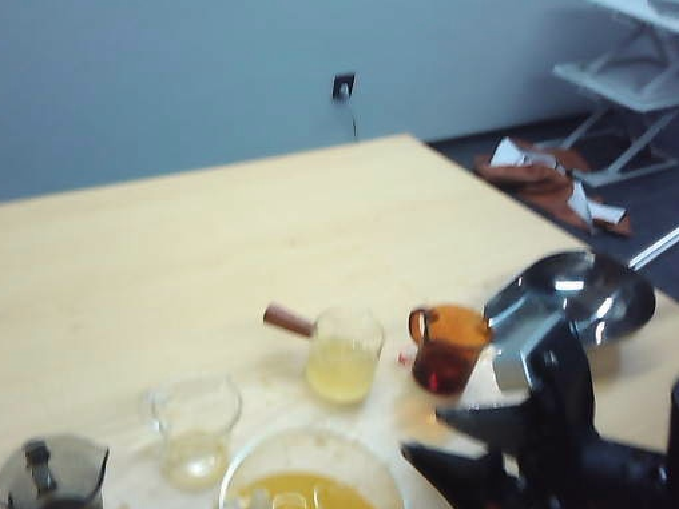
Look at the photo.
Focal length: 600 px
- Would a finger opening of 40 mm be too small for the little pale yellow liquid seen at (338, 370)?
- yes
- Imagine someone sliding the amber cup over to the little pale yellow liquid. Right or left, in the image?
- left
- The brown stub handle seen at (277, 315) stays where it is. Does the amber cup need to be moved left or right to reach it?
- left
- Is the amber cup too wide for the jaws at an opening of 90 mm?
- no
